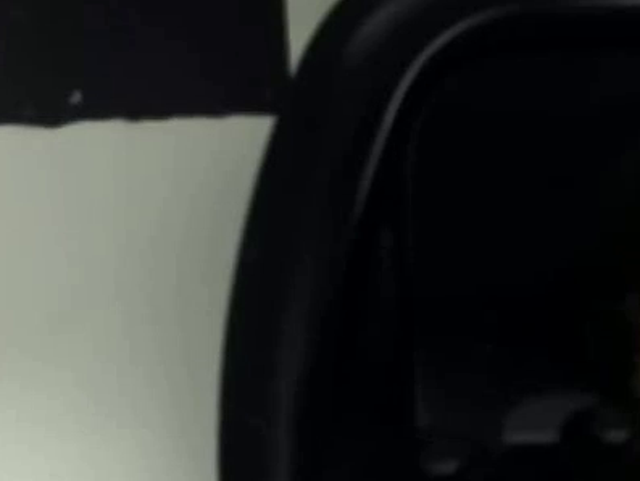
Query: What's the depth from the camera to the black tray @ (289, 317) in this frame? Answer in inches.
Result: 6.3
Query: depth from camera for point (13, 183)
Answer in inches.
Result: 7.3
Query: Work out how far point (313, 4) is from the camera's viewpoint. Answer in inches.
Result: 7.2
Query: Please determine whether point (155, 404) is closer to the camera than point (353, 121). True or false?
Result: False
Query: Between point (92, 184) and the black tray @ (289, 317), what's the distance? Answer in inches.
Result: 1.7
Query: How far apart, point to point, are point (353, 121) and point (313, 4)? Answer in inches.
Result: 1.3
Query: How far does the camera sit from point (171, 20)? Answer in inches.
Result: 7.2
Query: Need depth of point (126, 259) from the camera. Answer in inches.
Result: 7.3
